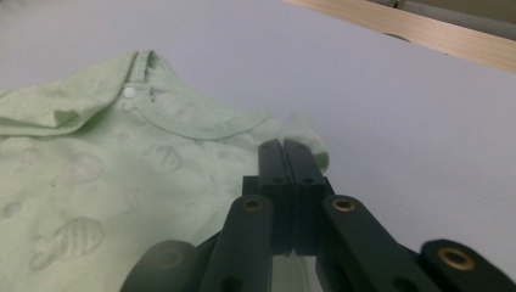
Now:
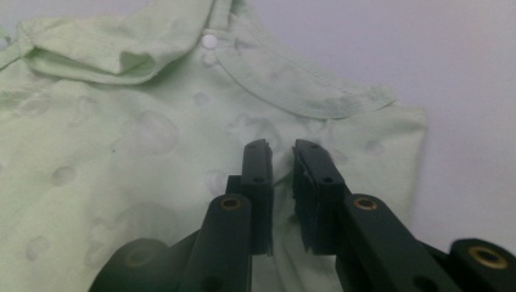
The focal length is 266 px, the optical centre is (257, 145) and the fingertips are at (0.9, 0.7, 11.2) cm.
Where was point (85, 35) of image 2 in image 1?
[28, 101]
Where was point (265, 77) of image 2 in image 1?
[173, 114]
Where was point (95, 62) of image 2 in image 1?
[36, 120]
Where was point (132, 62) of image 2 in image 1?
[65, 117]
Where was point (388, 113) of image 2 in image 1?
[264, 127]
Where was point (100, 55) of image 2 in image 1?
[40, 114]
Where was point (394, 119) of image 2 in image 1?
[269, 131]
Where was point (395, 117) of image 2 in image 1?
[270, 129]
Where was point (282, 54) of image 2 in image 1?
[188, 94]
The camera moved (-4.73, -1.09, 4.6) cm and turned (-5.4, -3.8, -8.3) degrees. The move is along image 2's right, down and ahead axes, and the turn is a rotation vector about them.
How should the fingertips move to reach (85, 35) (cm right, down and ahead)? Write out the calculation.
Same point in image 1: (28, 101)
Lens distortion: small, but there's too little parallax to triangulate reliably
Depth ≈ 14.2 cm
Right of the camera = (x − centre x) × depth / focal length = (85 − 257) × 14.2 / 266 = -9.2 cm
Down from the camera = (y − centre y) × depth / focal length = (35 − 145) × 14.2 / 266 = -5.9 cm
Offset = (right, down, depth) − fingertips = (-9.2, -5.9, 14.2) − (0.9, 0.7, 11.2) = (-10.1, -6.6, 3.0) cm
Would the fingertips close on that exact spot? no
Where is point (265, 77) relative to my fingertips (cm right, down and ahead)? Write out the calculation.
Same point in image 1: (173, 114)
Lens distortion: small
With the camera's turn undone = (173, 114) rotated by (5.4, 3.8, 8.3) degrees = (198, 78)
Parallax in x = 198 − 265 = -67 px
Pixels from centre = 198 − 257 = -59 px
Depth = (focal length × move right − pixels from centre × move ahead) / parallax = (266 × (-4.73) − (-59) × 4.6) / (-67) = (-1258.18 − (-271.4)) / (-67) = -986.78 / (-67) = 14.7 cm
Right of the camera = (x − centre x) × depth / focal length = (265 − 257) × 14.7 / 266 = 0.4 cm
Down from the camera = (y − centre y) × depth / focal length = (77 − 145) × 14.7 / 266 = -3.8 cm
Offset = (right, down, depth) − fingertips = (0.4, -3.8, 14.7) − (0.9, 0.7, 11.2) = (-0.5, -4.5, 3.5) cm
Would the fingertips close on that exact spot? no
